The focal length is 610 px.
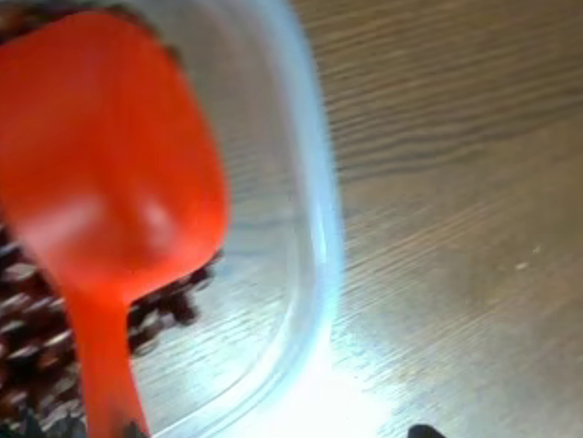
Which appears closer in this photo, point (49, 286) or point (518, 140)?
point (49, 286)

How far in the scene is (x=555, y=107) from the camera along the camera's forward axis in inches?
11.31

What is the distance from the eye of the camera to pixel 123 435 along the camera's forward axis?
0.100 m

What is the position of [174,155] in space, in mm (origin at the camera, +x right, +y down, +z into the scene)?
(-21, -11, 105)

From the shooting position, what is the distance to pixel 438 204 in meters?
0.260

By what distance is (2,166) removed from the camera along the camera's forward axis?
9.7 centimetres

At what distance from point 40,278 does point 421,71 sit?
0.547 feet

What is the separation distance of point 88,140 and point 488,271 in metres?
0.229

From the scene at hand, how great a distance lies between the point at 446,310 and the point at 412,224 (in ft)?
0.162

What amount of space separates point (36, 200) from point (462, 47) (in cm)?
19.7

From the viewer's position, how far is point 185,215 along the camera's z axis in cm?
10.7

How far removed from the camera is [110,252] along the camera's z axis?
10.4cm

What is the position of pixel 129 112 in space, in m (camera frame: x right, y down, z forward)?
(-0.028, -0.018, 0.102)

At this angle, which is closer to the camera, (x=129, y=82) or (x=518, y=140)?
(x=129, y=82)

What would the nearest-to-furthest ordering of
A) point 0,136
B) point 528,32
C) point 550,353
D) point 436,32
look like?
point 0,136, point 436,32, point 528,32, point 550,353

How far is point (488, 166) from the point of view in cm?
27.1

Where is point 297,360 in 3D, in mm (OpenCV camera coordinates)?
(1, 33, 140)

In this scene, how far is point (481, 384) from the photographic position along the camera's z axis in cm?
30.4

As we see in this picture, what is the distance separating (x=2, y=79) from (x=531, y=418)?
0.325m

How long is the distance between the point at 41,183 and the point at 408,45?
170 mm

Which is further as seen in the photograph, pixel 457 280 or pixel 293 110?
pixel 457 280

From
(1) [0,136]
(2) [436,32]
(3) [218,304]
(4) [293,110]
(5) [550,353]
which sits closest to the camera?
(1) [0,136]

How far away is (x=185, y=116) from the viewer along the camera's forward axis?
0.355ft
